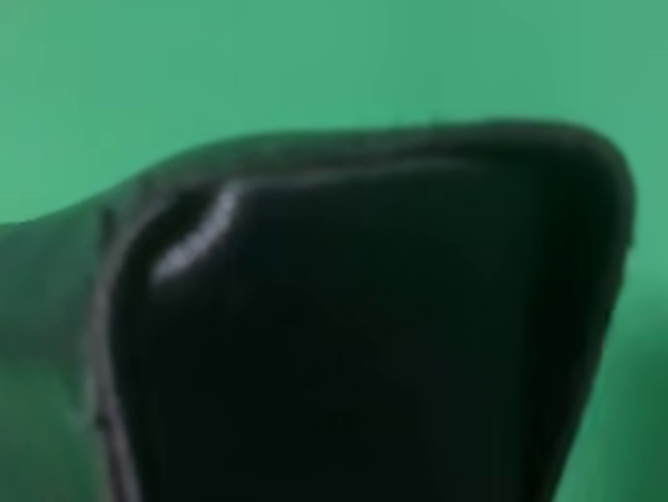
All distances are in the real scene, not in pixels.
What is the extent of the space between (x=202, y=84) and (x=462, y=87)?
7.3 cm

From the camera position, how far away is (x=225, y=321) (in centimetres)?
7.8

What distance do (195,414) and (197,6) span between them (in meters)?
0.323

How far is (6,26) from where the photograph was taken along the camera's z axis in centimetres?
42.3

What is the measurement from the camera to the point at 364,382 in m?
0.083

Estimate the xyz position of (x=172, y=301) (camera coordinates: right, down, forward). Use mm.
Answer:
(-8, 3, 76)

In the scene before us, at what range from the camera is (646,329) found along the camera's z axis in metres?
0.311

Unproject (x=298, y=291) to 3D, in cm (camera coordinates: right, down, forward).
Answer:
(-0.2, 0.2, 7.9)

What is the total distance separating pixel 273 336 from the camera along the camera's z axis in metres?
0.080

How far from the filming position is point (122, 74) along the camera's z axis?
0.398m

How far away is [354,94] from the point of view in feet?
1.185

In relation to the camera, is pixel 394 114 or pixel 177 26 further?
pixel 177 26

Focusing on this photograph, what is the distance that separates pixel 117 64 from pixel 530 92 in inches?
4.68

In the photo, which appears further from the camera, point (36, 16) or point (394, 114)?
point (36, 16)

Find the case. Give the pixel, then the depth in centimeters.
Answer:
(311, 435), 8.3 centimeters

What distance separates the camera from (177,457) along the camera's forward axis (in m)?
0.079
